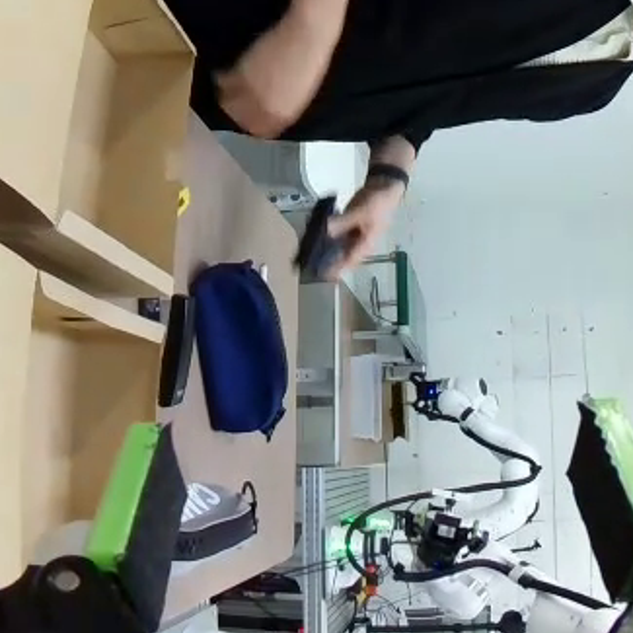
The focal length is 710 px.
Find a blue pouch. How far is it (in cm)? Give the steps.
Position in the image: (240, 345)
Edge pixels: (226, 262), (255, 431)
Size in pixels = sqrt((255 - 226)^2 + (431 - 262)^2) = 171 px
Physical size: about 22.0 cm
Distance = focal length * physical size / size in pixels = 710 * 22.0 / 171 = 91.3 cm
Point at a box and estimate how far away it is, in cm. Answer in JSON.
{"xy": [37, 47], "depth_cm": 38.0}
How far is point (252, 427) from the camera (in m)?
0.879
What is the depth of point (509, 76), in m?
0.814
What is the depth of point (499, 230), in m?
3.518
